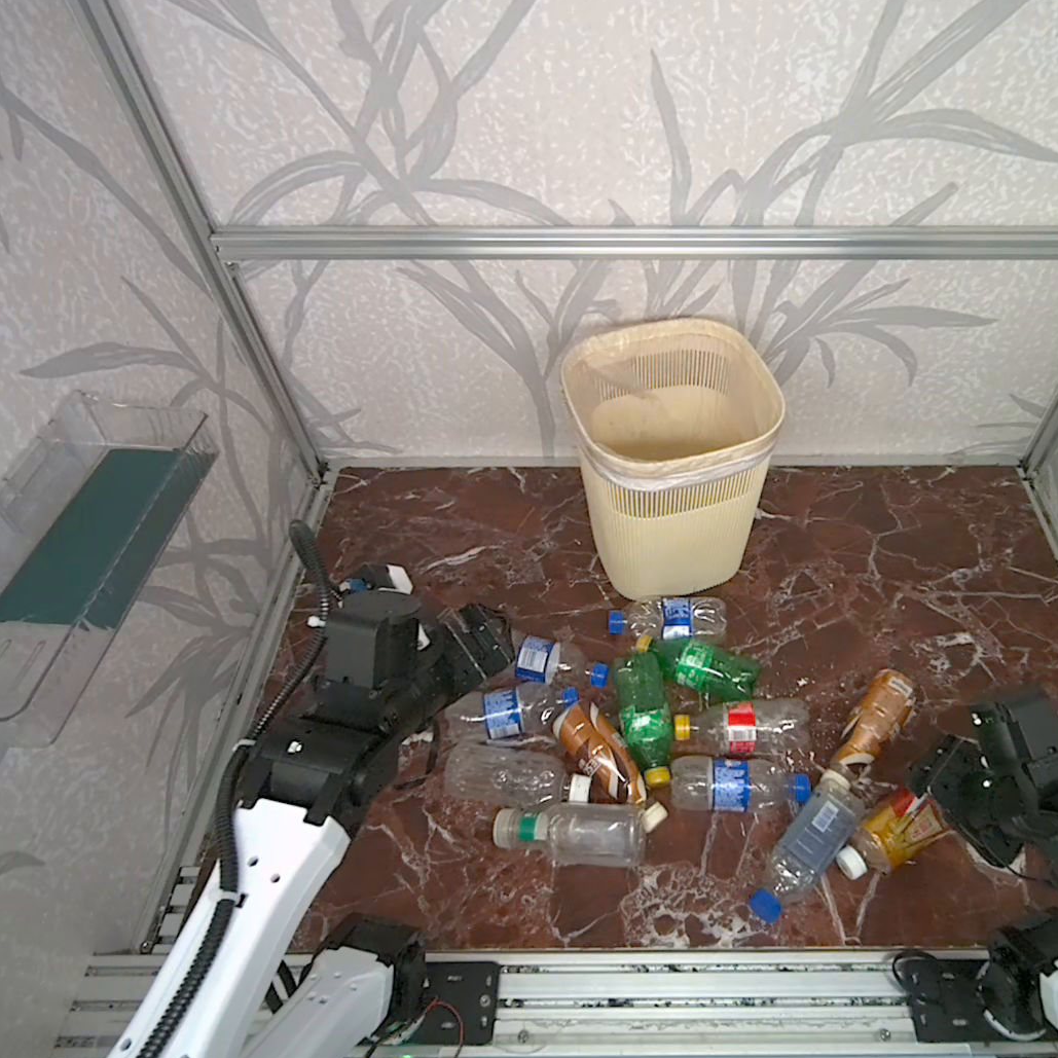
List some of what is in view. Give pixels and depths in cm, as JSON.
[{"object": "large clear bottle white cap", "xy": [485, 778], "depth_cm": 84.6}, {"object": "clear bottle blue cap", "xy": [832, 811], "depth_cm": 82.6}, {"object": "small bottle blue cap", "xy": [662, 617], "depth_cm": 100.8}, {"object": "cream ribbed waste bin", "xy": [677, 424], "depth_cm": 110.4}, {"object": "brown Nescafe coffee bottle", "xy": [591, 737], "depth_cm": 87.9}, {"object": "aluminium frame bar", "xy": [244, 245], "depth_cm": 96.4}]
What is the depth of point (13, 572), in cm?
68.6
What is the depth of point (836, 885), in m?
0.825
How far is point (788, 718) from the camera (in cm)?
95.6
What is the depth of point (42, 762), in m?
0.727
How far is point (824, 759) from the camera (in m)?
0.919
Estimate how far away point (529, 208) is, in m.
0.956
